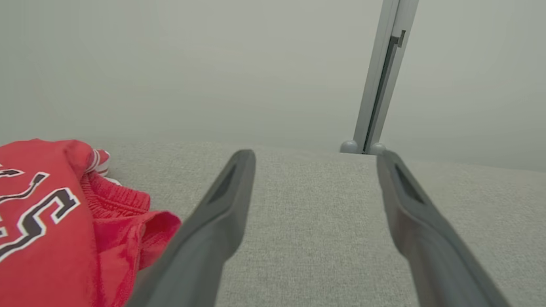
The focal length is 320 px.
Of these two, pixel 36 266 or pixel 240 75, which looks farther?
pixel 240 75

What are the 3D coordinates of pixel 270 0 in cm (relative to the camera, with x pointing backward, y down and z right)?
(-59.3, -28.6, -0.5)

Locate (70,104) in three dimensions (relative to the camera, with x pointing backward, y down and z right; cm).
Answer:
(-74.6, -10.6, -42.7)

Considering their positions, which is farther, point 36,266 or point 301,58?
point 301,58

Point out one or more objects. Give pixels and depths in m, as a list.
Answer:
- jersey (5, 264): 0.190 m

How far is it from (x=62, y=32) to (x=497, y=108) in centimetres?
92.0

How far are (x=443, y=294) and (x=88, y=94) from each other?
2.636 feet

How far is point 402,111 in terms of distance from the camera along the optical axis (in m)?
0.685

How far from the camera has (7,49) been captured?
692 mm

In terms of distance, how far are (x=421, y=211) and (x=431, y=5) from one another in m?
0.633

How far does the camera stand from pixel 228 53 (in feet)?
2.144

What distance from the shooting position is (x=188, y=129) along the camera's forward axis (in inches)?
29.67

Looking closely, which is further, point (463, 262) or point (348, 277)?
point (348, 277)

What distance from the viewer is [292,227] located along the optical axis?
30.2 centimetres

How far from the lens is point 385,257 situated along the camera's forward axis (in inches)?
10.68

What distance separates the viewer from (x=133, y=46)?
0.666 metres

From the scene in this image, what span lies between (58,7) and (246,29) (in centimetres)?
34.9

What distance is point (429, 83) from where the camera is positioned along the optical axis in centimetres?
64.3
